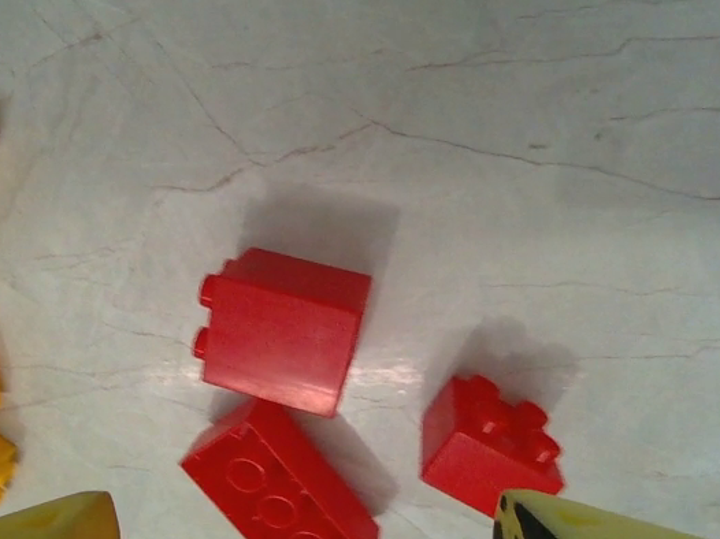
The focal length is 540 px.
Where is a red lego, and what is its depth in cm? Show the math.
Pixel: (255, 464)
Edge pixels: (246, 538), (328, 465)
Size in pixels = √((328 − 246)² + (538 − 465)²) = 110 px
Actual size ≈ 3.6 cm
Depth = focal length × actual size / size in pixels = 540 × 3.6 / 110 = 17.7 cm
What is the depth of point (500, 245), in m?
0.148
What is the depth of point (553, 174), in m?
0.139
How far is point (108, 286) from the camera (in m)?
0.181
